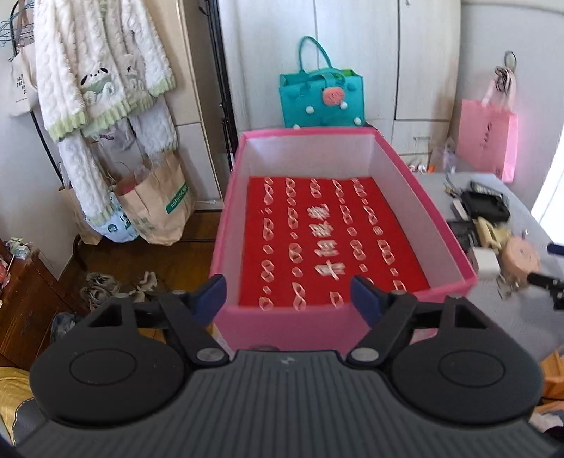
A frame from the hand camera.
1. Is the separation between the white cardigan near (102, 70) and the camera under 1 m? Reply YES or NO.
YES
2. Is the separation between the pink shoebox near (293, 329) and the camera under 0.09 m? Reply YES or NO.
NO
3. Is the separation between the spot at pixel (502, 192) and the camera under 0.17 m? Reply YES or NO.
NO
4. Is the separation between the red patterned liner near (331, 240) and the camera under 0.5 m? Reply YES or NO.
YES
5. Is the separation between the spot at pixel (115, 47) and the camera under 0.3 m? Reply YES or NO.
NO
